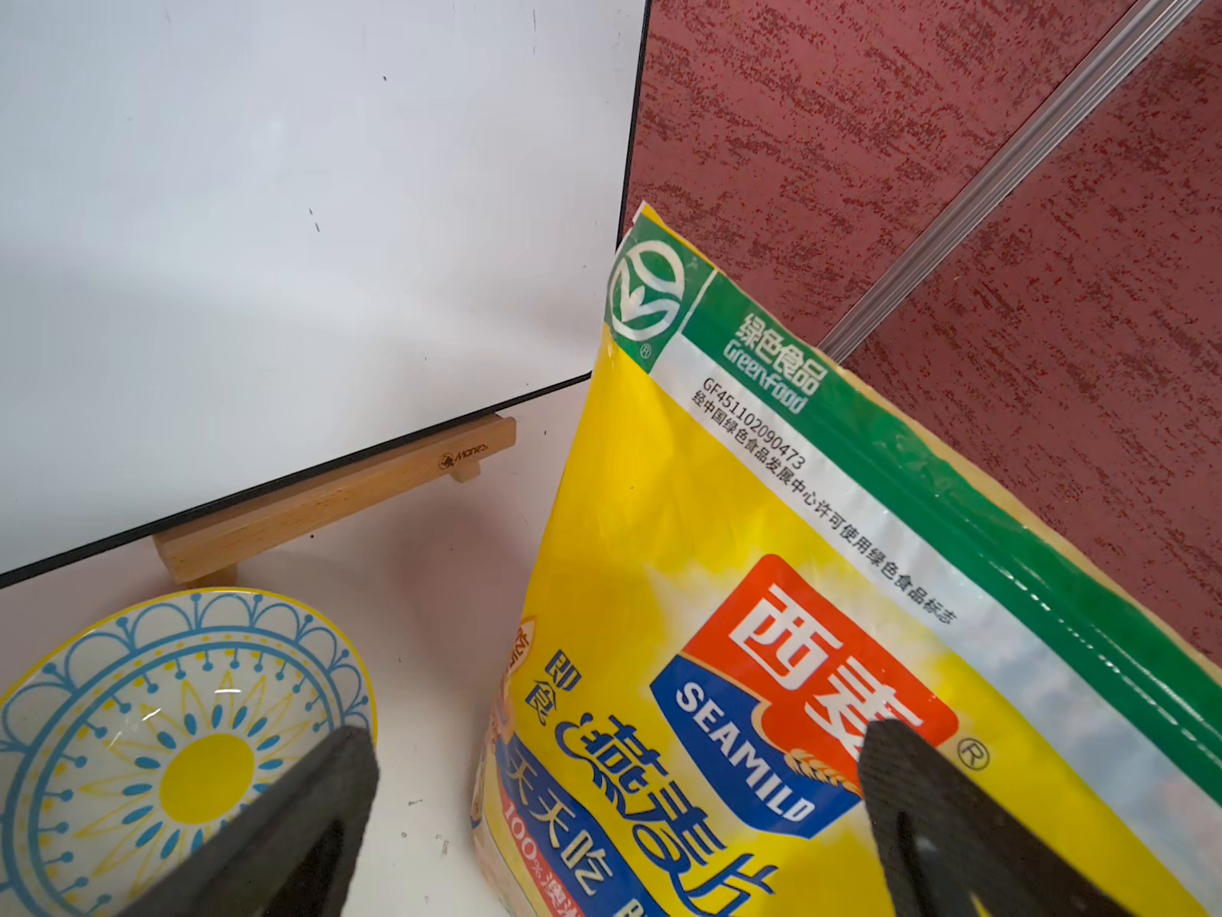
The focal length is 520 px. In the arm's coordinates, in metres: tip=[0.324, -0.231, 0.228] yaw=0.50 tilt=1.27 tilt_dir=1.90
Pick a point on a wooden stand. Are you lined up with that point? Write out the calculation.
Wooden stand: at (335, 500)
Going straight down, the gripper lands at: (390, 879)
Offset right in the image ≈ -0.079 m
Offset up in the image ≈ 0.138 m
Image right, in the arm's axes = (cos(yaw), sin(yaw)) = (cos(0.50), sin(0.50)) = (0.878, 0.479)
Image up, in the arm's axes = (-sin(yaw), cos(yaw)) = (-0.479, 0.878)
Move = offset right * image right + offset up * image up = -0.079 * (0.878, 0.479) + 0.138 * (-0.479, 0.878) = (-0.135, 0.083) m
Target = tip + move = (0.324, -0.231) + (-0.135, 0.083) = (0.189, -0.148) m
Length of the move = sqrt((-0.135)^2 + 0.083^2) = 0.158 m
Lined up (within 0.02 m)? 0.158 >= 0.02, so no
